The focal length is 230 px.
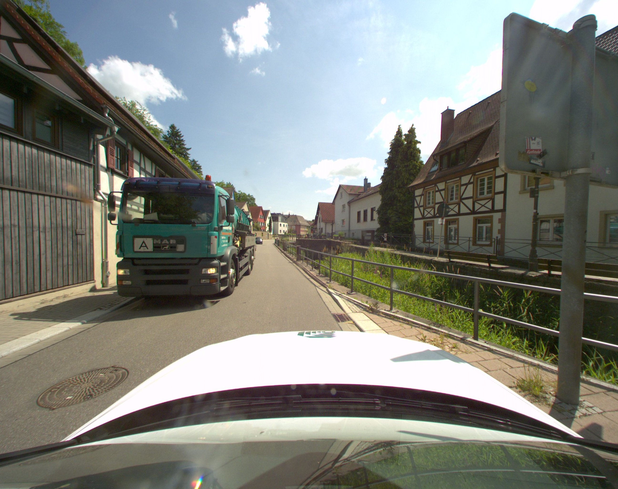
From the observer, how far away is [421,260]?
10125 millimetres

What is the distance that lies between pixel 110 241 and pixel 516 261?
15.8 m

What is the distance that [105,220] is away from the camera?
6.97m

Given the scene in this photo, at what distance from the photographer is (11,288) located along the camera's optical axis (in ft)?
15.5

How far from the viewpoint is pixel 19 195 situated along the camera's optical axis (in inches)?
190

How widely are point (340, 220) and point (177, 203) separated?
3852cm

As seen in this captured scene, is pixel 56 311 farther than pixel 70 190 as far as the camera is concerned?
No

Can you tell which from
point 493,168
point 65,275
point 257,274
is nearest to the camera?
point 493,168

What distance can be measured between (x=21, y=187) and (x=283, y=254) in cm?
1993

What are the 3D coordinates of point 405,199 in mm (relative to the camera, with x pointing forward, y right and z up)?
(23448, 9386, 4317)

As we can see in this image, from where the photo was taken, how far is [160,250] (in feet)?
18.2

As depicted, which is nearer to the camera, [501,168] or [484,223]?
[501,168]

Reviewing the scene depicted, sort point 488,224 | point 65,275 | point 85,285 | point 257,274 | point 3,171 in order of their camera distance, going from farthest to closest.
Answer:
1. point 488,224
2. point 257,274
3. point 85,285
4. point 65,275
5. point 3,171

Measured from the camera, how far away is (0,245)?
4564mm

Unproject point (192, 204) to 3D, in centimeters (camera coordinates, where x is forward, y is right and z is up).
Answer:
(725, -378, 118)

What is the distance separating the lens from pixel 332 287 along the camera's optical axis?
743 cm

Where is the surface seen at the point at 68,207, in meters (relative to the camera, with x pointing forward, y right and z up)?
(5.89, -6.24, 0.89)

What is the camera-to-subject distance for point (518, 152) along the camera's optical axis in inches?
81.9

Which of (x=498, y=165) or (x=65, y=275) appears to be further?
(x=65, y=275)

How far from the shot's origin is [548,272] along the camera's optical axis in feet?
19.9

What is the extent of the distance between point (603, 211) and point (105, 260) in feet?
62.0

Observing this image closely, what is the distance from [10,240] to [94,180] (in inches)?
111

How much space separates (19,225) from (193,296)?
12.1ft
